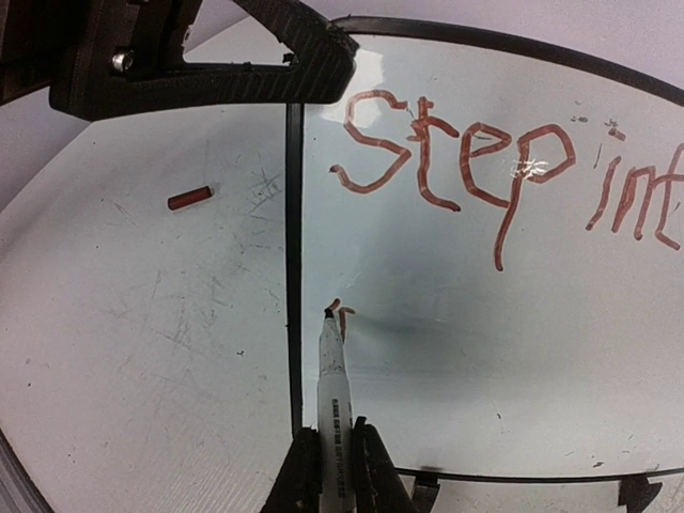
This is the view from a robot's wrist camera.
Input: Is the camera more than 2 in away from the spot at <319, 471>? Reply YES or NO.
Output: YES.
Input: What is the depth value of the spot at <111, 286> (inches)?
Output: Roughly 11.3 in.
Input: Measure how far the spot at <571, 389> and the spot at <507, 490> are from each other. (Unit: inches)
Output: Roughly 4.1 in.
